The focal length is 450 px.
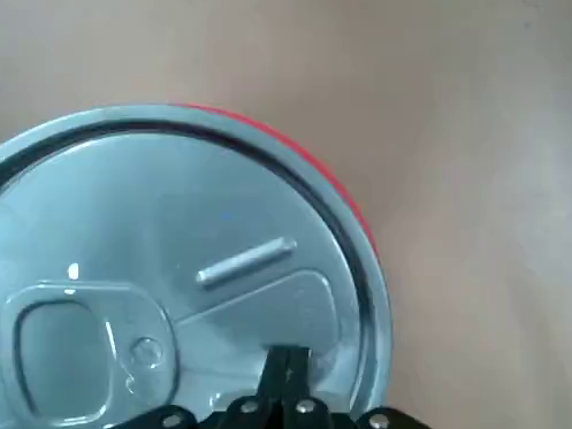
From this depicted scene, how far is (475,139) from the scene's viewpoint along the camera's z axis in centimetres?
35.8

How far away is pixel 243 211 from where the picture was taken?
0.16 metres

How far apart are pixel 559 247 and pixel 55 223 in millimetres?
375

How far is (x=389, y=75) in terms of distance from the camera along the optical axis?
0.35 metres

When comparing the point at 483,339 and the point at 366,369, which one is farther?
the point at 483,339

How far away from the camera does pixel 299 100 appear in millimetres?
354

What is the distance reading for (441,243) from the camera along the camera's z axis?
0.36 meters

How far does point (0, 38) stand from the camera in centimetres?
34.7

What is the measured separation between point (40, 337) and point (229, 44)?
26.2cm

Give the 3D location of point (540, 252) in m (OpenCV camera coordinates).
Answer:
(0.216, 0.032, 0.364)

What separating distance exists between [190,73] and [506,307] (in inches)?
12.69

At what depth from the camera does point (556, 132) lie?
1.179ft

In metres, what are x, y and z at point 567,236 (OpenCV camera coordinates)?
(0.241, 0.018, 0.364)

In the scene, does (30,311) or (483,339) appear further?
(483,339)

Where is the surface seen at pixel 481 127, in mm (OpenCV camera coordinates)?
(161, -72, 358)

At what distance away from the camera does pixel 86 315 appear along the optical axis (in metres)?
0.16

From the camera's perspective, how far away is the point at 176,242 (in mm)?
159

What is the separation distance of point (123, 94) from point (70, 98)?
39mm

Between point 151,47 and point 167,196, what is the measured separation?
9.26 inches

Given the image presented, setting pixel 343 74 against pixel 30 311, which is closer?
pixel 30 311

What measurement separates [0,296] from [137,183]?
6.2 cm
